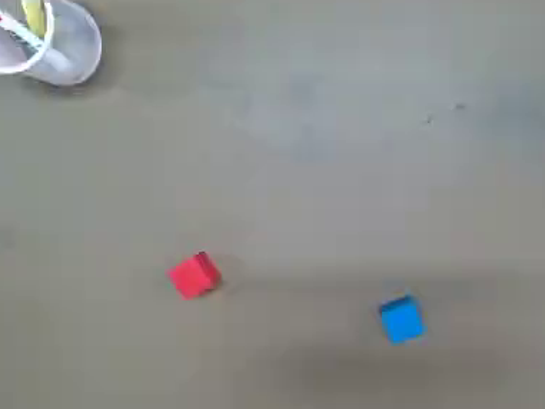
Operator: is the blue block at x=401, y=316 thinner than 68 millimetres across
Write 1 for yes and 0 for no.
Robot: 1
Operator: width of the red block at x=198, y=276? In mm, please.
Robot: about 43 millimetres
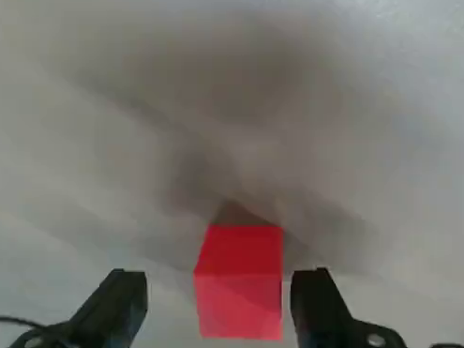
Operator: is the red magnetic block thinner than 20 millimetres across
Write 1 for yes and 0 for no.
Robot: 0
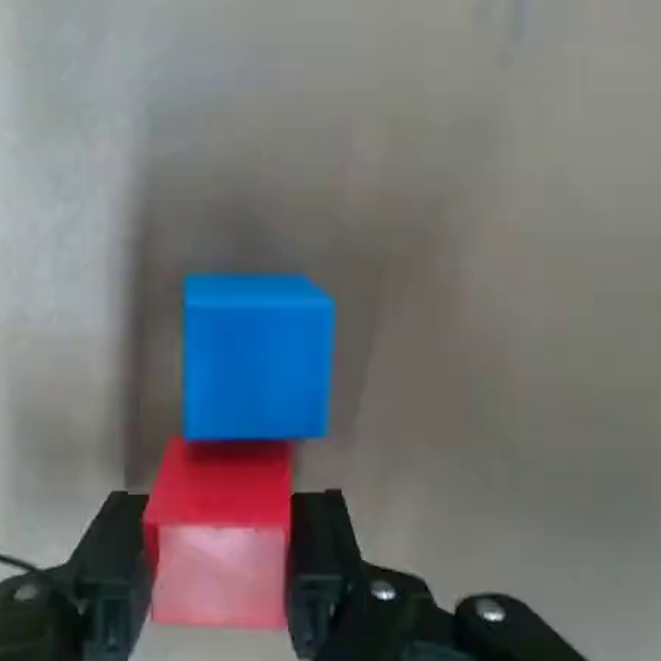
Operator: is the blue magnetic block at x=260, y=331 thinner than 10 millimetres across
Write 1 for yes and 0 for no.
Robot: 0
